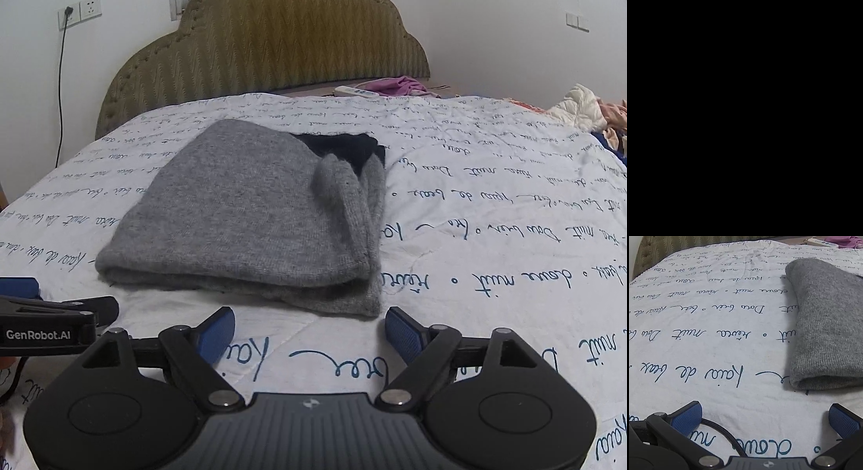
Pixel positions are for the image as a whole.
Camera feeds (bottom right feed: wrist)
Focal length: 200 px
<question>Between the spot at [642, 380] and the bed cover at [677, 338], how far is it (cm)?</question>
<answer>roughly 7.3 cm</answer>
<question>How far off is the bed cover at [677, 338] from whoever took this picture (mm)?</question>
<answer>roughly 241 mm</answer>
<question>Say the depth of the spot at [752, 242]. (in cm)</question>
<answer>roughly 69.0 cm</answer>
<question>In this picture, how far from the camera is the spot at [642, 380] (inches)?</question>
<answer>roughly 7.5 in</answer>
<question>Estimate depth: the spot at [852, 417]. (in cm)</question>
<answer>roughly 9.9 cm</answer>
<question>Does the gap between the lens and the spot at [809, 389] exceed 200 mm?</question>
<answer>no</answer>
